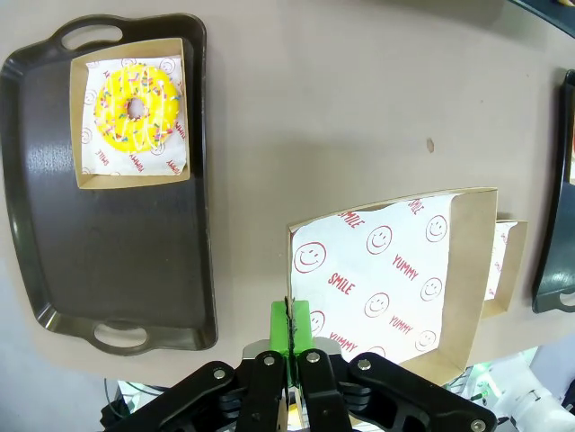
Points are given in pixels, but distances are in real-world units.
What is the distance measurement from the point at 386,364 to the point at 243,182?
0.283m

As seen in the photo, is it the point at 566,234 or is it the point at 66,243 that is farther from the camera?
the point at 566,234

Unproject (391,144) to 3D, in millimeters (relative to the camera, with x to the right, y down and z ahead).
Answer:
(118, -86, 348)

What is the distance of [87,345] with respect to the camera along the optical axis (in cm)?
40.3

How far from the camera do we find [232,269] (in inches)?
14.94

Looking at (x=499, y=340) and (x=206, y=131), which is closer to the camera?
(x=206, y=131)

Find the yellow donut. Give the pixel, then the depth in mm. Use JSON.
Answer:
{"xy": [137, 108], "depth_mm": 294}

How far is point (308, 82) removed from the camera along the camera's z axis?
1.067 feet

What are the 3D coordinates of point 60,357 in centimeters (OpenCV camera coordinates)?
(-37.3, 22.6, 41.0)

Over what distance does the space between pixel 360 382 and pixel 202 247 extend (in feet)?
0.986

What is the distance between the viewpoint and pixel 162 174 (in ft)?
1.056

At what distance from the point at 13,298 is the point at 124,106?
1.239 feet

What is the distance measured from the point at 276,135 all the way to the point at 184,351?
30.9cm

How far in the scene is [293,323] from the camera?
12.4 centimetres

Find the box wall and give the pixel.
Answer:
(469,270)

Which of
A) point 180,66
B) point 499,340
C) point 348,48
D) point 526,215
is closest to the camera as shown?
point 180,66

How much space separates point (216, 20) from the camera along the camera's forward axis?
0.300m

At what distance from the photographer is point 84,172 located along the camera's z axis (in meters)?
0.306

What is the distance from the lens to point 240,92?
0.324m
